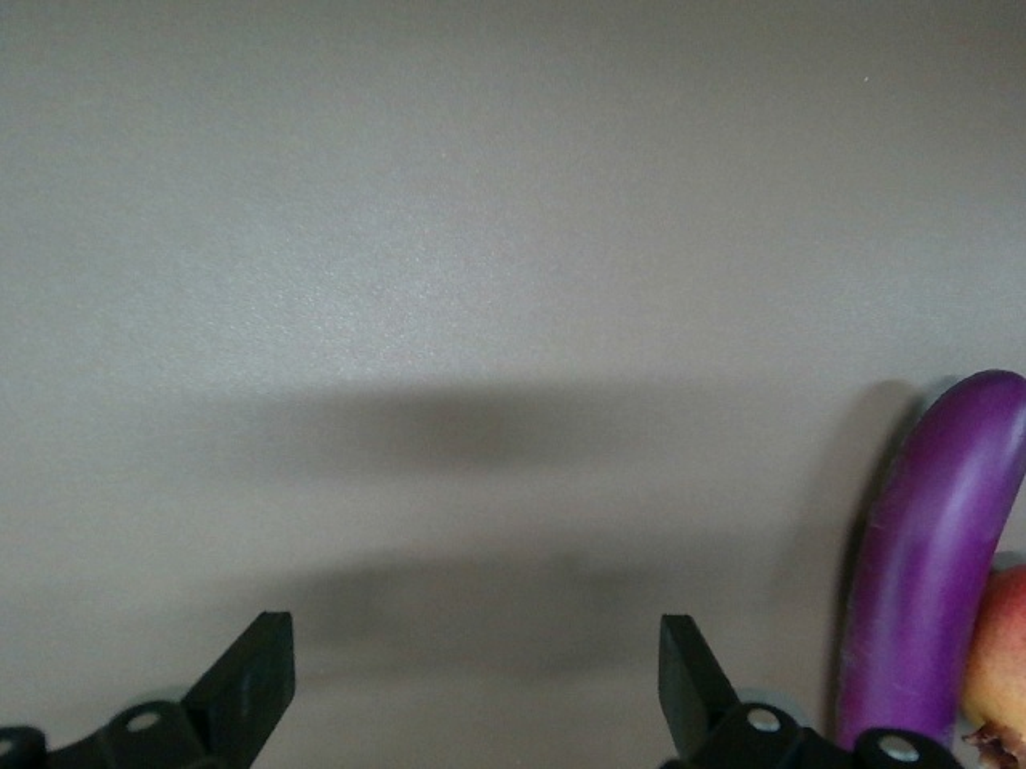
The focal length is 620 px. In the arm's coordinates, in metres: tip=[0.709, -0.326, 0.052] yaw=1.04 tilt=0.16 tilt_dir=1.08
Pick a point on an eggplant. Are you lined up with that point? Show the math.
Eggplant: pixel (930, 561)
Going straight down, the gripper lands at: (463, 552)
Error right in the picture ≈ 0.161 m
Error up in the picture ≈ -0.005 m
Picture right, in the arm's axes = (cos(yaw), sin(yaw)) = (cos(1.04), sin(1.04)) = (0.506, 0.862)
Picture up, in the arm's axes = (-sin(yaw), cos(yaw)) = (-0.862, 0.506)
Move = error right × picture right + error up × picture up = 0.161 × (0.506, 0.862) + (-0.005) × (-0.862, 0.506) = (0.086, 0.136) m
Goal = tip + move = (0.709, -0.326) + (0.086, 0.136) = (0.795, -0.190) m
Length of the move = √(0.086² + 0.136²) = 0.161 m
Lined up (within 0.02 m)? 0.161 ≥ 0.02, so no
